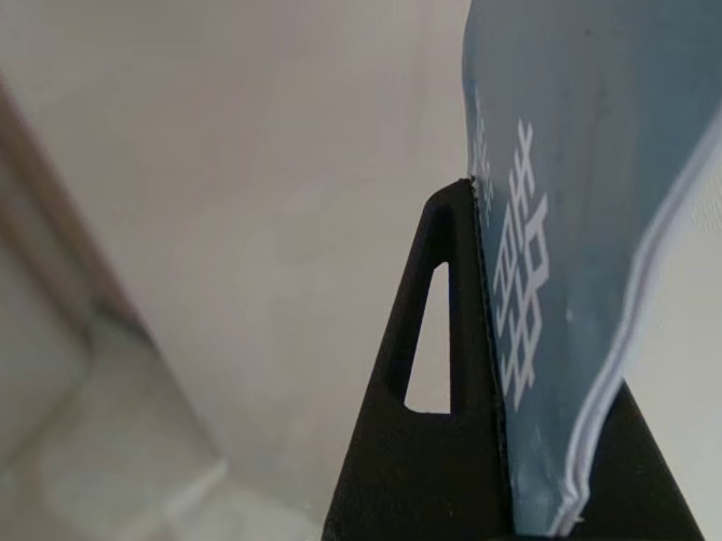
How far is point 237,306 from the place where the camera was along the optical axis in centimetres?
45.9

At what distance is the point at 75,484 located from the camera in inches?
39.46

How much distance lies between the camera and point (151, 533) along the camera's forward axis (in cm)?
96.1

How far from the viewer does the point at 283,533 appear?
0.943 metres

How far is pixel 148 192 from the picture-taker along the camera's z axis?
392 mm

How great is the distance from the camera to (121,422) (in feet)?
3.390

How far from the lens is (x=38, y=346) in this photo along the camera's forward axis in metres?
0.962
